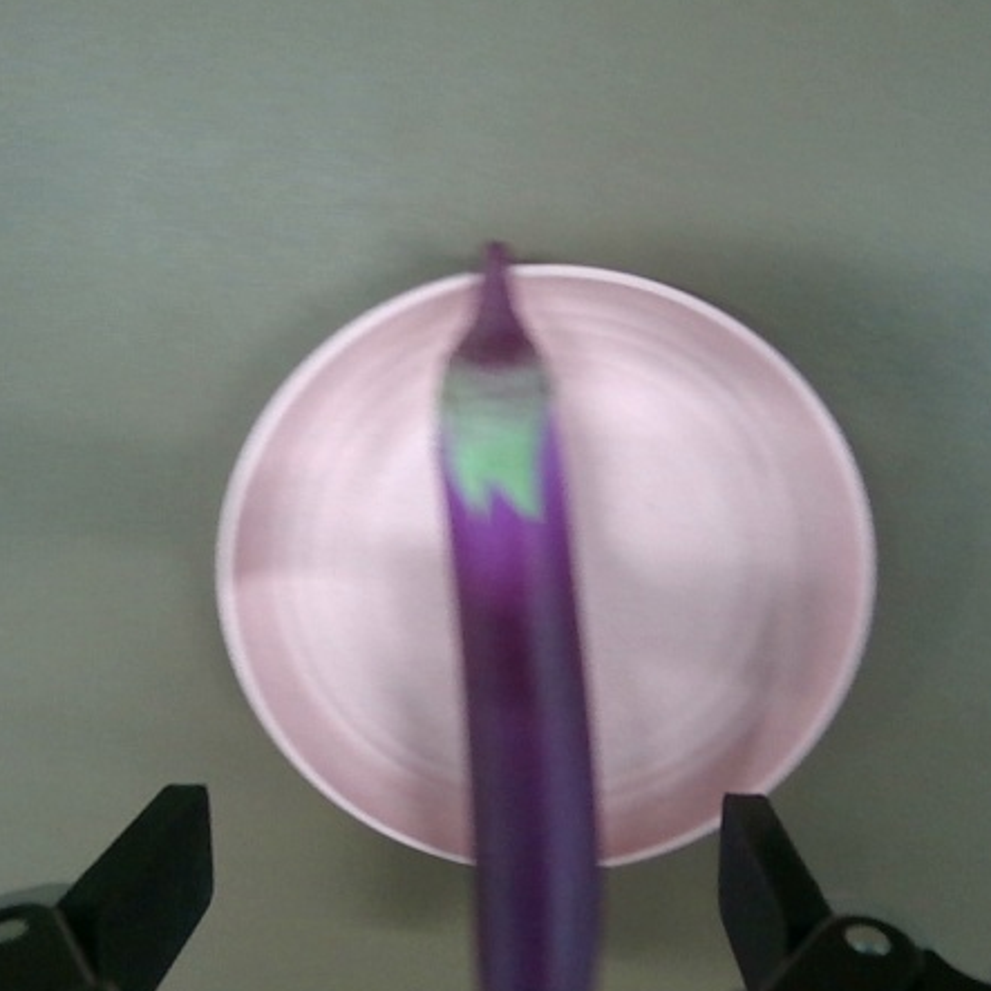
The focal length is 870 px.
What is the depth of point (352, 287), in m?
0.27
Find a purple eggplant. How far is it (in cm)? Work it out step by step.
Pixel: (531, 768)
Opposite edges: (461, 648), (577, 639)
Apparent size = √((577 - 461)² + (648 - 639)²) = 116 px
True size ≈ 3.3 cm
Distance = focal length · true size / apparent size = 870 · 3.3 / 116 = 24.8 cm
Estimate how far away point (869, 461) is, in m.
0.28
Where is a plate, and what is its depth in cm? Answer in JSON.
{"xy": [721, 538], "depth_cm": 27.9}
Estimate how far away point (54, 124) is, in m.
0.25
